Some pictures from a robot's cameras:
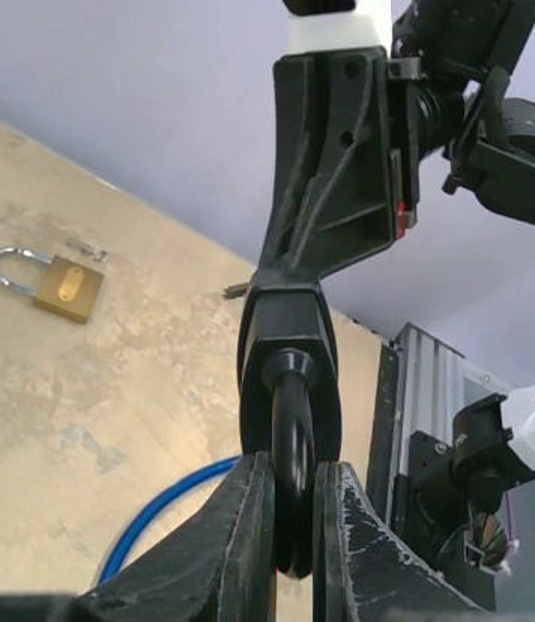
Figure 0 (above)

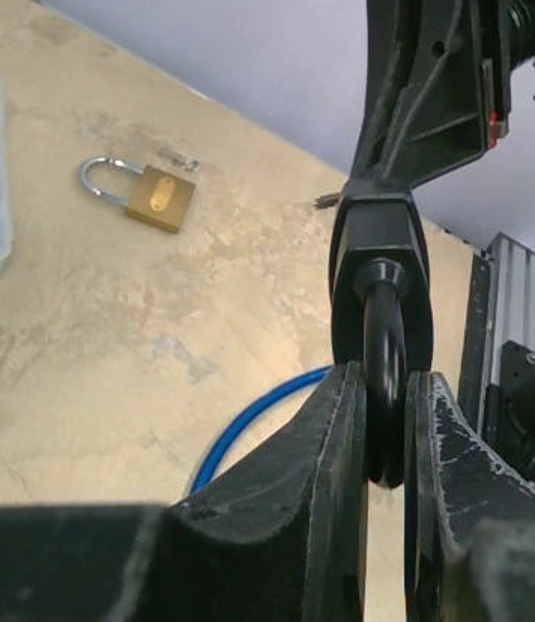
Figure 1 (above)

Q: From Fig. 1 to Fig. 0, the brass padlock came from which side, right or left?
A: right
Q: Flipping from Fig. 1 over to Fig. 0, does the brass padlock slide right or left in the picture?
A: left
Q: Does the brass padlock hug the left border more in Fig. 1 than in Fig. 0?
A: no
